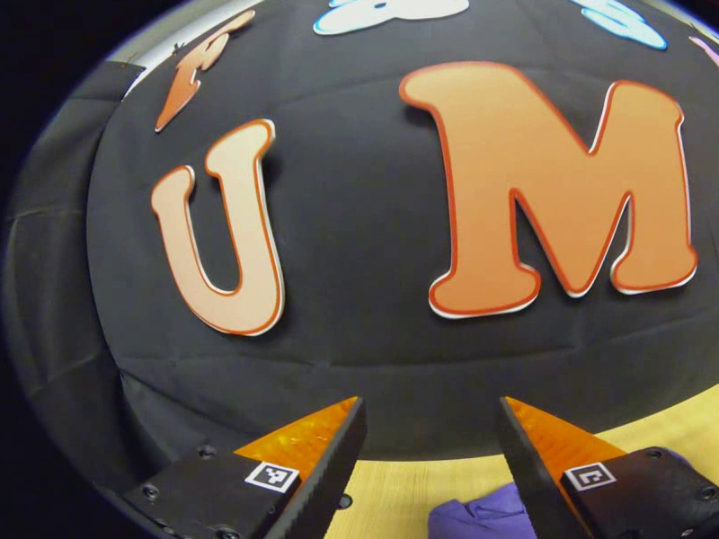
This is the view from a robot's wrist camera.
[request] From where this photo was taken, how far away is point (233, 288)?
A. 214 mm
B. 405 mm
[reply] B
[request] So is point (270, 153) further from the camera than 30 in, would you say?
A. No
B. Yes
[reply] A
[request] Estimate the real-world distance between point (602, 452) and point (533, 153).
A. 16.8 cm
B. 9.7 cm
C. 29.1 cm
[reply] C
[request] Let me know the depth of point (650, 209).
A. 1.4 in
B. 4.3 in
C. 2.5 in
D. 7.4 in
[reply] D
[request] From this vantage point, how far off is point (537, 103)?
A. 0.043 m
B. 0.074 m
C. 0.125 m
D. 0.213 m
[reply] D
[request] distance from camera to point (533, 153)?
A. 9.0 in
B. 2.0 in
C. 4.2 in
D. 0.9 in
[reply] A
